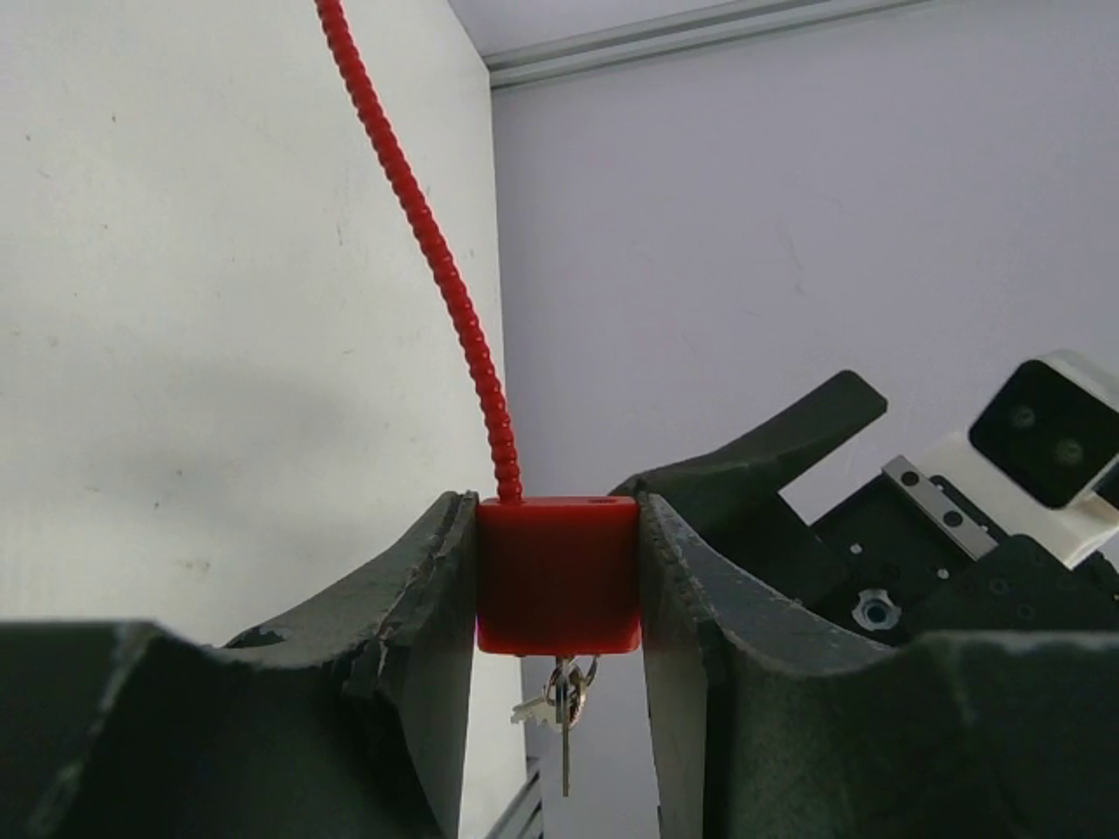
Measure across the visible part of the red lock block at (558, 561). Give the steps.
True span ≈ 3.2 cm
Edges: (558, 499), (558, 654)
Span in the image = 654 − 499 = 155 px
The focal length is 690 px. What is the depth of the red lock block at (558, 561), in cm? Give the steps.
Distance = focal length × true span ÷ span in the image = 690 × 3.2 ÷ 155 = 14.2 cm
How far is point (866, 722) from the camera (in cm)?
4.2
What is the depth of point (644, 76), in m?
0.717
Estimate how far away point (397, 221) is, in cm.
47.0
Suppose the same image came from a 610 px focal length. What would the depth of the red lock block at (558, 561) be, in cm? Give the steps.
Distance = focal length × true span ÷ span in the image = 610 × 3.2 ÷ 155 = 12.6 cm
